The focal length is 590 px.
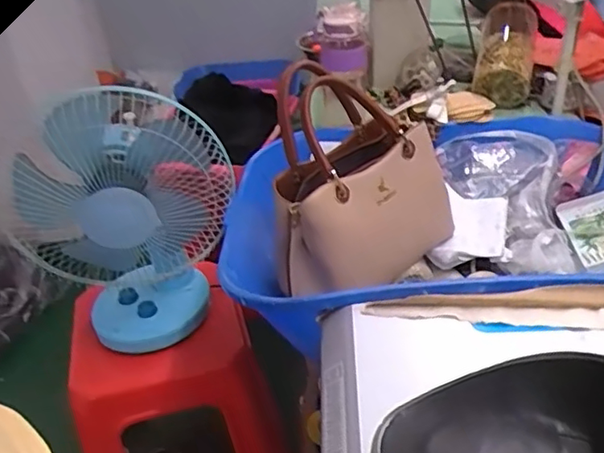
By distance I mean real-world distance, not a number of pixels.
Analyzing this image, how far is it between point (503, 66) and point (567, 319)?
22.21 inches

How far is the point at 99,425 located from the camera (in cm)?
101.3

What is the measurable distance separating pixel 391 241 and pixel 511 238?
0.216 m

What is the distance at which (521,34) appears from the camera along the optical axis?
1067 mm

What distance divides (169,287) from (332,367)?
0.557 m

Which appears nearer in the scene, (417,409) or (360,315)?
(417,409)

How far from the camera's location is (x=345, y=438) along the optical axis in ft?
1.730

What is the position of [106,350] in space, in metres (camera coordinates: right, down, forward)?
(-0.337, 0.214, 1.012)

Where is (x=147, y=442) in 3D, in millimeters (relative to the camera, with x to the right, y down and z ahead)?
(-369, 518, 1399)

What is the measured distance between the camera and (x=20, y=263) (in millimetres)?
1759

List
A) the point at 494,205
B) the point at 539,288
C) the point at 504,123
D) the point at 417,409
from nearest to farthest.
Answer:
1. the point at 417,409
2. the point at 539,288
3. the point at 494,205
4. the point at 504,123

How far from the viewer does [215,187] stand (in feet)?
2.875

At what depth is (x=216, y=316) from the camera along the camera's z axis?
1.045m

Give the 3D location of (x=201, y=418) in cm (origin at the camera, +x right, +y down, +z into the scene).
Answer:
(-23.4, 44.9, 136.6)

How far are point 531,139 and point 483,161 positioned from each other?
0.264ft

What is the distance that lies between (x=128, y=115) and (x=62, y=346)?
100.5 cm

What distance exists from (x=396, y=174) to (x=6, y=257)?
1361 mm

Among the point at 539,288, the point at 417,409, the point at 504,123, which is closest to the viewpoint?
the point at 417,409

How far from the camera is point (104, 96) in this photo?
2.584 ft

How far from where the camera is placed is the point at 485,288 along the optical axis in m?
0.632

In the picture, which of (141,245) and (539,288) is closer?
(539,288)

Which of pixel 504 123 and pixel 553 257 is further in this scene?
pixel 504 123

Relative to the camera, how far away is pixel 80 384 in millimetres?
938
